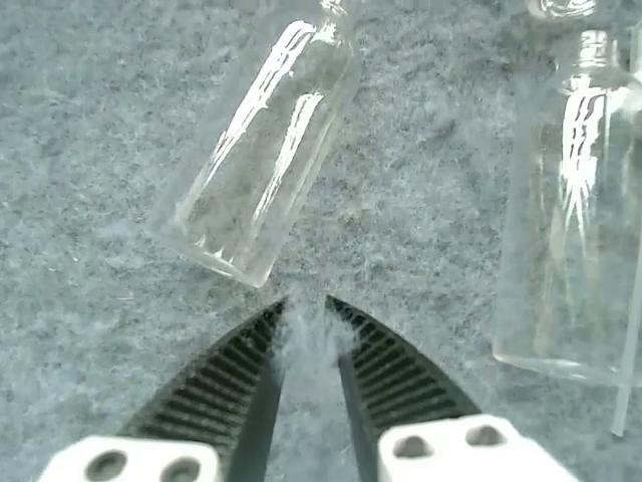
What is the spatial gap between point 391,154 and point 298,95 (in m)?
0.044

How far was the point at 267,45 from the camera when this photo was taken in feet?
0.612

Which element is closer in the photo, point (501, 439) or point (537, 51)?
point (501, 439)

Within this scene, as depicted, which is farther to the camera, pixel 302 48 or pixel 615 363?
pixel 302 48

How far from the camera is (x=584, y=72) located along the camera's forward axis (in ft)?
0.515

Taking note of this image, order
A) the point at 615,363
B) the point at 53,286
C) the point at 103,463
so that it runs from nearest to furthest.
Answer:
1. the point at 103,463
2. the point at 615,363
3. the point at 53,286

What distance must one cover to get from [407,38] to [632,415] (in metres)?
0.156

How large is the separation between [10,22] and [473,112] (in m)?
0.204

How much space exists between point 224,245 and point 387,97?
0.278ft

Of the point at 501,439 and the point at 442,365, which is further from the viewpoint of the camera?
the point at 442,365

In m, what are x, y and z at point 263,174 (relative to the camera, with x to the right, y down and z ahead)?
(-0.022, -0.025, 0.173)

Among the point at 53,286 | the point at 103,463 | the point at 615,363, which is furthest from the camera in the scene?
the point at 53,286

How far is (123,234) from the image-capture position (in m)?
0.172

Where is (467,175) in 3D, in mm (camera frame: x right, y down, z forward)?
(54, -24, 167)

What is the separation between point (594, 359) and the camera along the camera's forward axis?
0.488 feet

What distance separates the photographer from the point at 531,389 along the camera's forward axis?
0.148 m

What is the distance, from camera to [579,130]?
168mm

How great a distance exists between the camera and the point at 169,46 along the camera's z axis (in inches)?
7.48

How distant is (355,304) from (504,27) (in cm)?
12.5

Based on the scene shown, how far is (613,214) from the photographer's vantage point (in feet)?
0.523

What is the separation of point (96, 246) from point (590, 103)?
0.631ft

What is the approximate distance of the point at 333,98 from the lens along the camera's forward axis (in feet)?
0.586

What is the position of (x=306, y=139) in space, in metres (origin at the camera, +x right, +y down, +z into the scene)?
(-0.006, -0.039, 0.175)
